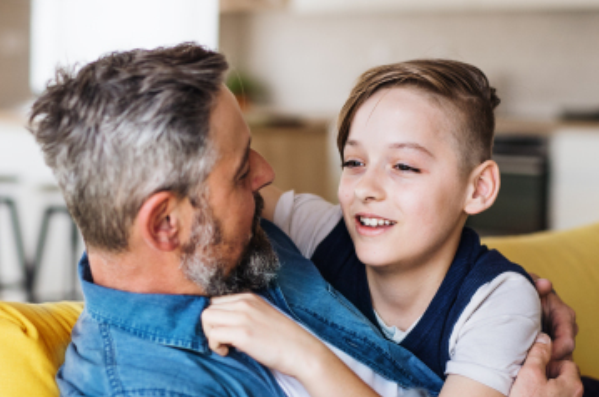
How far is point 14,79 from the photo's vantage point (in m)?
7.03

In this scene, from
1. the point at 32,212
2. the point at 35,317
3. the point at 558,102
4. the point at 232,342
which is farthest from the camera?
the point at 558,102

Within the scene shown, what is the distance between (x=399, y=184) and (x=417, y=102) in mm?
117

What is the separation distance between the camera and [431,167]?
135 cm

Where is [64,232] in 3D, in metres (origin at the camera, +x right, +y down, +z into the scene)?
(-1.26, 0.18, 5.22)

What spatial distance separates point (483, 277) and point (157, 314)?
454mm

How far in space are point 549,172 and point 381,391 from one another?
16.6 feet

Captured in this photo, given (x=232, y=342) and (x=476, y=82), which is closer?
(x=232, y=342)

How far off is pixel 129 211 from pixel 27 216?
431 centimetres

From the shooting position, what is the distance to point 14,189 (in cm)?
529

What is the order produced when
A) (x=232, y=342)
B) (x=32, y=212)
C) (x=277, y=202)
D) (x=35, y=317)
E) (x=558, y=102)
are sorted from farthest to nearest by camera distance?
(x=558, y=102), (x=32, y=212), (x=277, y=202), (x=35, y=317), (x=232, y=342)

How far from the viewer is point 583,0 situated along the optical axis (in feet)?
21.1

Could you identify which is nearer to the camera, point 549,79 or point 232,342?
point 232,342

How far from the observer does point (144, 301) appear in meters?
1.16

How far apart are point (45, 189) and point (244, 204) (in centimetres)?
414

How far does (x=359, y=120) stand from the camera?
4.60 ft

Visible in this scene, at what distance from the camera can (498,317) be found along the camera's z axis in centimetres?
127

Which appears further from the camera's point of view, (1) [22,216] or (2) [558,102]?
(2) [558,102]

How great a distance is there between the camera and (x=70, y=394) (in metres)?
1.19

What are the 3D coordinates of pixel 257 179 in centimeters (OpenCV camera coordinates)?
(-5, -2, 122)

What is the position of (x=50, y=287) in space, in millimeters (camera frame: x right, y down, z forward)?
(-1334, 479, 5259)

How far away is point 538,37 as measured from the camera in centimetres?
702

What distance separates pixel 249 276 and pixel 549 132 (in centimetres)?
514
